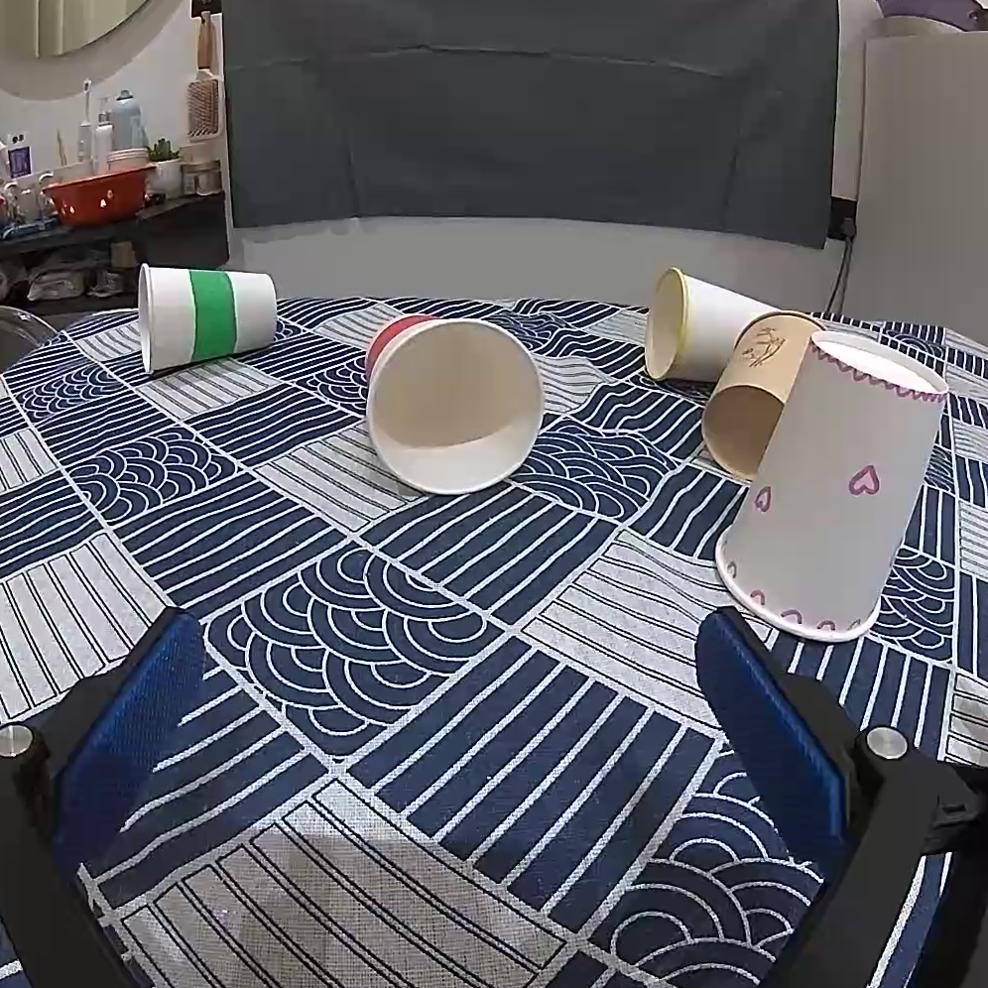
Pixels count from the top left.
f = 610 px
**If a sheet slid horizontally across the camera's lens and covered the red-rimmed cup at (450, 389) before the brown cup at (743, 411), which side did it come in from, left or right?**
left

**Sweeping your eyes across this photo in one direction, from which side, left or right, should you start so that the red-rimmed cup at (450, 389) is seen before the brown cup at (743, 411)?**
left

